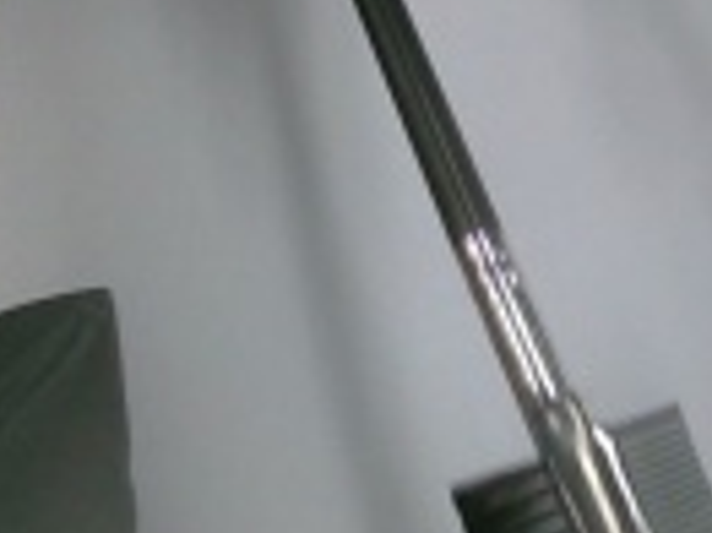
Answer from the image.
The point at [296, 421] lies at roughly 22.4 centimetres from the camera.
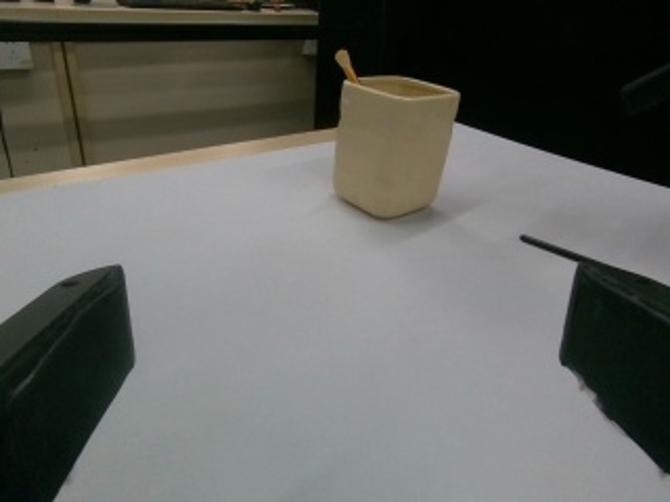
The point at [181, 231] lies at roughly 36.3 centimetres from the camera.
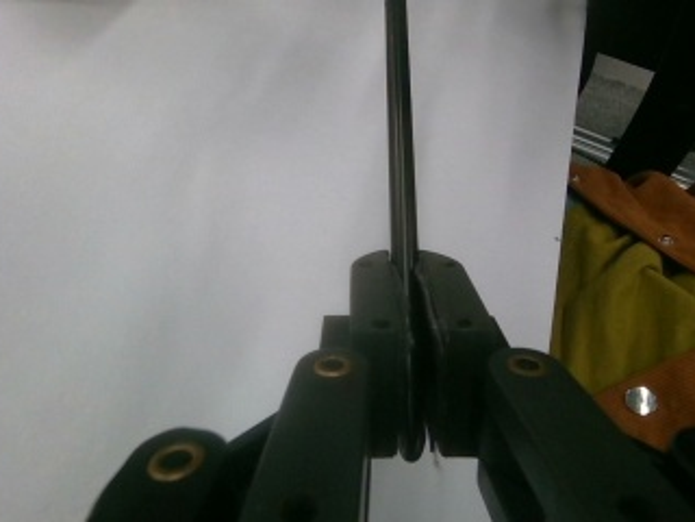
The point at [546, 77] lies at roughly 30.0 centimetres from the camera.
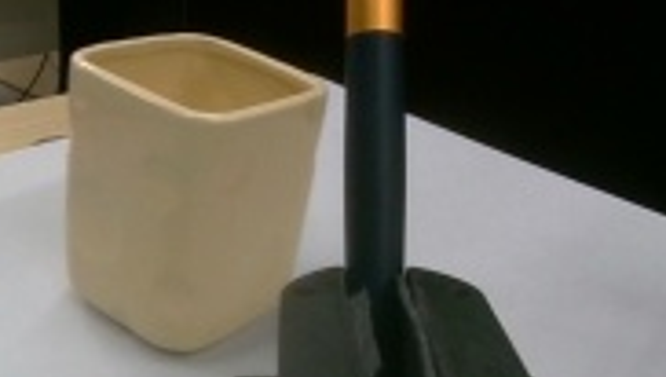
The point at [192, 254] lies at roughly 30.2 centimetres from the camera.
